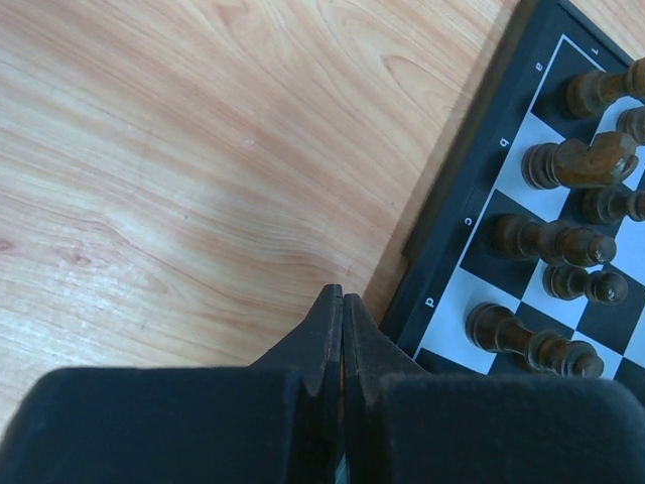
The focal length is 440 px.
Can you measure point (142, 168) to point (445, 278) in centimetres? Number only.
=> 10.7
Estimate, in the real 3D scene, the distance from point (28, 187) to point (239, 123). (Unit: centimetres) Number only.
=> 6.4
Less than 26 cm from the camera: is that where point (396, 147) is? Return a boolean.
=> true
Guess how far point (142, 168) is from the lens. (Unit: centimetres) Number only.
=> 13.8
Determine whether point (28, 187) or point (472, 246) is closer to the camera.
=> point (28, 187)
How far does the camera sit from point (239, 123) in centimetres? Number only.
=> 14.5
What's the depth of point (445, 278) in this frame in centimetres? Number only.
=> 15.3
